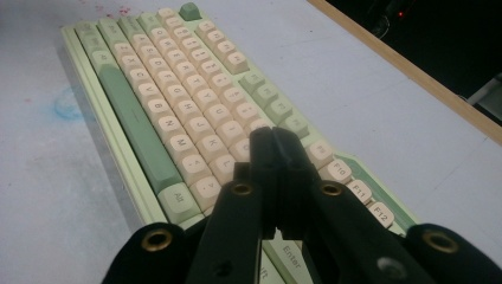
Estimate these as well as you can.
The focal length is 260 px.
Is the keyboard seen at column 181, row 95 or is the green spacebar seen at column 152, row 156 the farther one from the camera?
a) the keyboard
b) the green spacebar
a

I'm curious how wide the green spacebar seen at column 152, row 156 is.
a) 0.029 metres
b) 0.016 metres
b

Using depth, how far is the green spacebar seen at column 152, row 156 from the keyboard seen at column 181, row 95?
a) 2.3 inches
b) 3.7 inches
a

